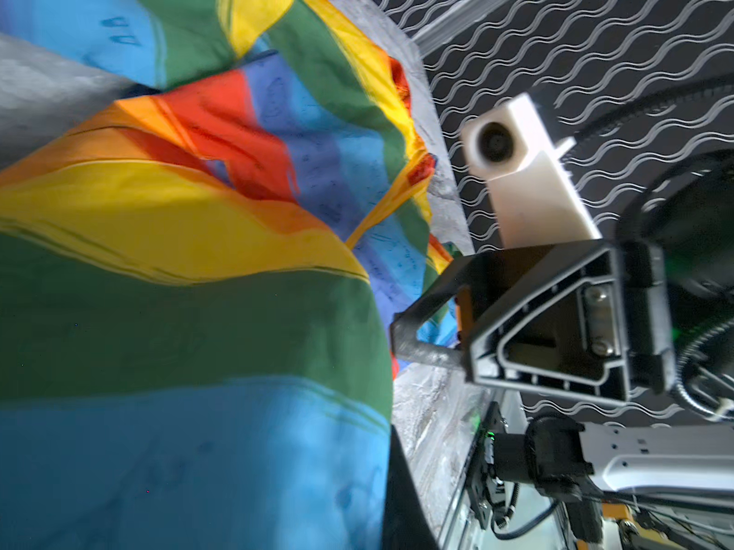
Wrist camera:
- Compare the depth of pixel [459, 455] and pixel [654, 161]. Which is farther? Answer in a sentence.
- Pixel [654, 161] is the more distant one.
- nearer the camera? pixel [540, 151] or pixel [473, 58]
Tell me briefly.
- Pixel [540, 151].
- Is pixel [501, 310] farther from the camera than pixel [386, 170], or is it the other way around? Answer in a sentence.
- Pixel [386, 170], it's more distant.
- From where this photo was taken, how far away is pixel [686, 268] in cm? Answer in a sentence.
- The camera is 16.1cm from pixel [686, 268].
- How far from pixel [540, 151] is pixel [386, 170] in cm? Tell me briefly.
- Around 19.3cm, point to point.
